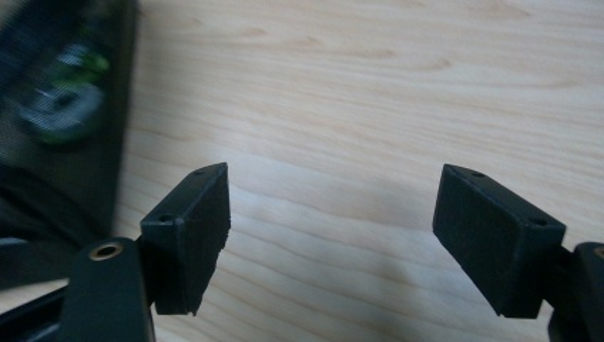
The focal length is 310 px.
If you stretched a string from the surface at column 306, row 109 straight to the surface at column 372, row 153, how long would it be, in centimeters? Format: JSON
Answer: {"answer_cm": 4.3}
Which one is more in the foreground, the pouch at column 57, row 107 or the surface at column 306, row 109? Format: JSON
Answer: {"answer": "pouch at column 57, row 107"}
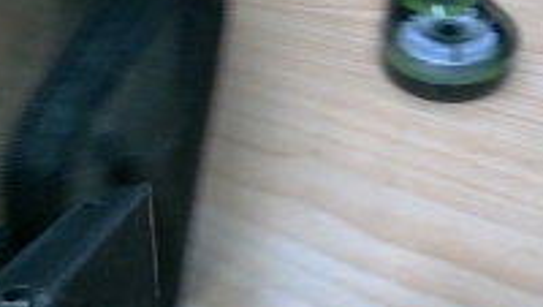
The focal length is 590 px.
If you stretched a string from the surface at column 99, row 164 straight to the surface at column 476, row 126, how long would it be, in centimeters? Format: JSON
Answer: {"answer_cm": 13.6}
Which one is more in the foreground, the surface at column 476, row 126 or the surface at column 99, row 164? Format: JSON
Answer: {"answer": "surface at column 99, row 164"}
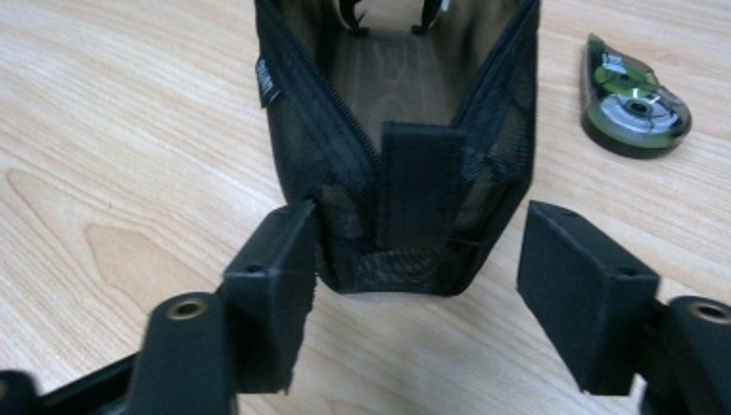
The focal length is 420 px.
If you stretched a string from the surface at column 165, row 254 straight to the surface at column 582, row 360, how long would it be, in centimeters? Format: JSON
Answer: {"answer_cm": 15.4}
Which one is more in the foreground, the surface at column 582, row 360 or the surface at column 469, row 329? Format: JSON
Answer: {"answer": "surface at column 582, row 360"}
